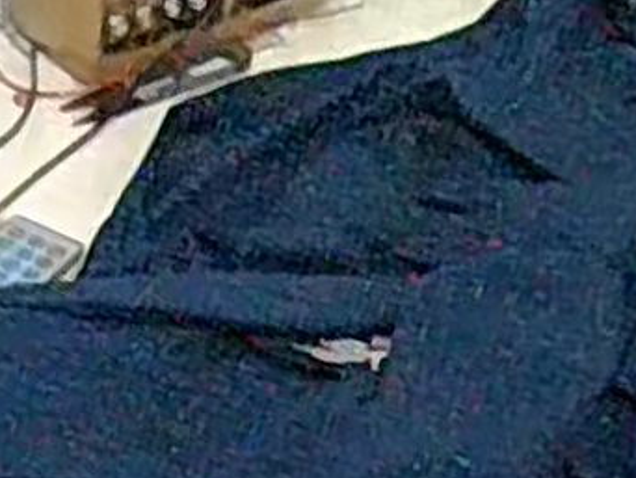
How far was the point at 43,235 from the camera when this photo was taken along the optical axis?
64.5 cm

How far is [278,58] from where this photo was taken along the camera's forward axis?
79.4cm

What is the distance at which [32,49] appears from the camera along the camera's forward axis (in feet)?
2.484

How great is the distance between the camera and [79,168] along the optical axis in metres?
0.689

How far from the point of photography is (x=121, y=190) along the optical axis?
0.678 m

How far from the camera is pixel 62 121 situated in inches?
28.26

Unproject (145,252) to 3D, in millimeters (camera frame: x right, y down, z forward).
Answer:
(-77, 6, 634)

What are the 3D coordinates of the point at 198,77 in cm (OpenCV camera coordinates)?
(-6.4, -8.6, 75.9)

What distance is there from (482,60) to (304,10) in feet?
0.382

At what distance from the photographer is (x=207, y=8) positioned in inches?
30.73

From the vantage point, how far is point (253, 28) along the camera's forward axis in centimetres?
80.3

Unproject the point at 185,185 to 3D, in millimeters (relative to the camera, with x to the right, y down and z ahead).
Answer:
(-63, -26, 671)

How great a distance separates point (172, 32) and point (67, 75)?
0.202 ft

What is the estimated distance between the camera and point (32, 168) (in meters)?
0.684
